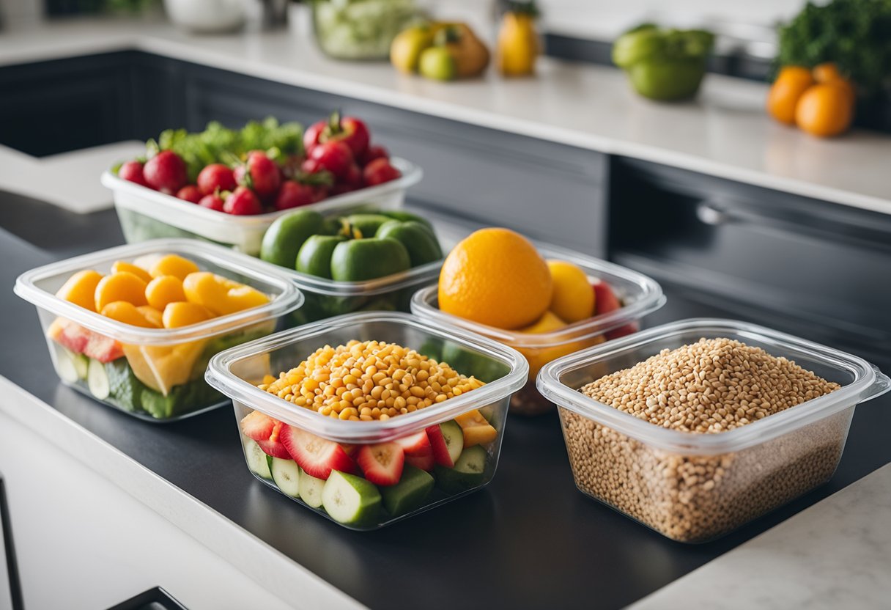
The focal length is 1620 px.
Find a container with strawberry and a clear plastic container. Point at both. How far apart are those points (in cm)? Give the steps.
Container with strawberry: at (252, 179), depth ≈ 114.2 cm
Clear plastic container: at (364, 432), depth ≈ 82.6 cm
Difference in the image plane ≈ 18.1 cm
Depth difference = 114.2 − 82.6 = 31.6 cm
Distance = √(difference in the image plane² + depth difference²) = √(18.1² + 31.6²) = 36.4 cm
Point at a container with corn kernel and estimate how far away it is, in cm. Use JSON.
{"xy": [371, 414], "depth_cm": 84.7}
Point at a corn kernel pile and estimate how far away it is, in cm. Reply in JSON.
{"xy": [368, 382], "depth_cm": 86.2}
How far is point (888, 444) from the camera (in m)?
0.939
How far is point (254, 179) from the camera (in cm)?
114.2
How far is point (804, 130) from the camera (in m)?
1.664
